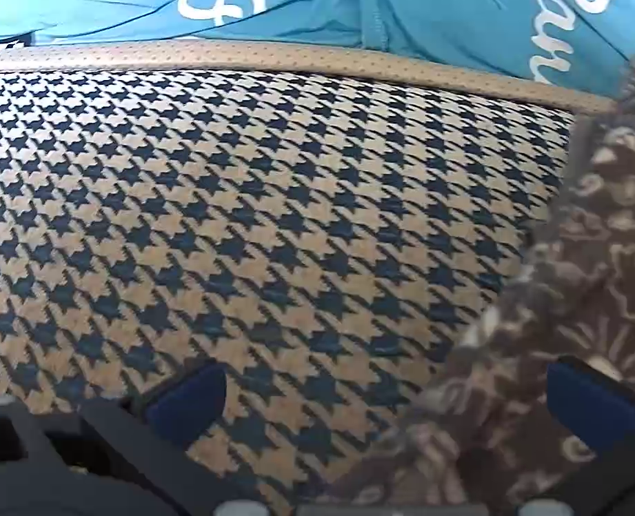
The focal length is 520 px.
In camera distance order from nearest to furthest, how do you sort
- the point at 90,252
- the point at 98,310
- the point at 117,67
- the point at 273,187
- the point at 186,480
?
the point at 186,480, the point at 98,310, the point at 90,252, the point at 273,187, the point at 117,67

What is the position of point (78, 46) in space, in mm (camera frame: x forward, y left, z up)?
(391, 216, 180)

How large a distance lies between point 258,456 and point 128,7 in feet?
1.27

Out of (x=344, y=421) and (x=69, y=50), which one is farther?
(x=69, y=50)

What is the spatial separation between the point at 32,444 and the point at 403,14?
39.5 cm

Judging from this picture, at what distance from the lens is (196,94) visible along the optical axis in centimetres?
34.9

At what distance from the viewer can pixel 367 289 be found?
231mm

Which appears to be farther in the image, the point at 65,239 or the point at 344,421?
the point at 65,239

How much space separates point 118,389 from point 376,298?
0.385 ft

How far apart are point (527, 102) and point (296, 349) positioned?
290mm

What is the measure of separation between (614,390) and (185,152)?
0.26 meters

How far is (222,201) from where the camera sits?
0.27m

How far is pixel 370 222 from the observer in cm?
26.1

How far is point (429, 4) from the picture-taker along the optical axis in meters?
0.37

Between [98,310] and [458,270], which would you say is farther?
[458,270]

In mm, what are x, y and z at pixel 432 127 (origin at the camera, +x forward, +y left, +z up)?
(328, -75, 87)

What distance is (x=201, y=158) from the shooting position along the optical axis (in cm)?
29.4

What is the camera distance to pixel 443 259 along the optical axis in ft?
0.80

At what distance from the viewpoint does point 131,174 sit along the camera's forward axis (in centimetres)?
28.1

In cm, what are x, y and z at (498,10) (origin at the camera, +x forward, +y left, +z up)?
(36.9, -14.3, 20.5)

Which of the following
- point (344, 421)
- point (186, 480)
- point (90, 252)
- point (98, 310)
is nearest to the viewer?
point (186, 480)

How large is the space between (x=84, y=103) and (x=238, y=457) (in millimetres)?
284

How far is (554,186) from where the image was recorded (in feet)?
0.95
